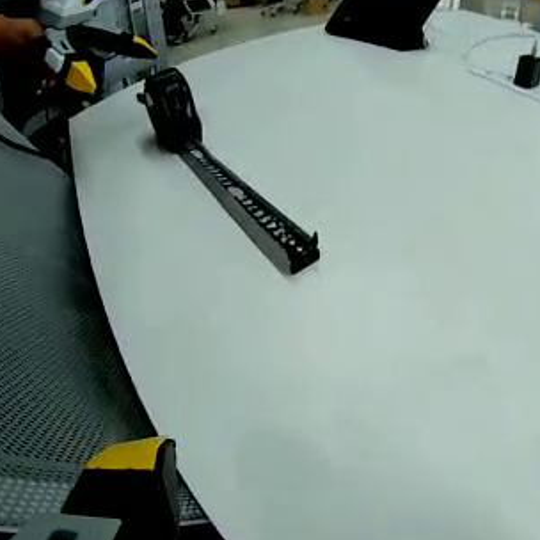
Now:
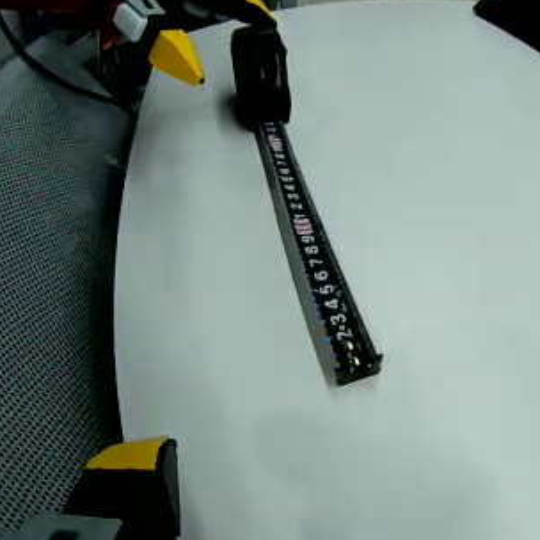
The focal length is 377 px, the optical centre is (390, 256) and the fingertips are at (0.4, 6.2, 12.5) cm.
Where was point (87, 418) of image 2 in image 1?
[87, 378]
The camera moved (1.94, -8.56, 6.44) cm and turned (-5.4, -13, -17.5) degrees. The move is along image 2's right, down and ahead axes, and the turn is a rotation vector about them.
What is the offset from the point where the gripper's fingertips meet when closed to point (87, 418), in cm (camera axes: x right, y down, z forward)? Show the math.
Match in image 1: (87, 378)
Lens distortion: too large to triangulate
Estimated depth ~ 14.7 cm
Right of the camera ~ -17.2 cm
Down from the camera ~ 9.2 cm
Offset = (right, down, depth) - fingertips = (-17.2, 9.2, 14.7) - (0.4, 6.2, 12.5) = (-17.6, 3.0, 2.2) cm
Between the fingers? no
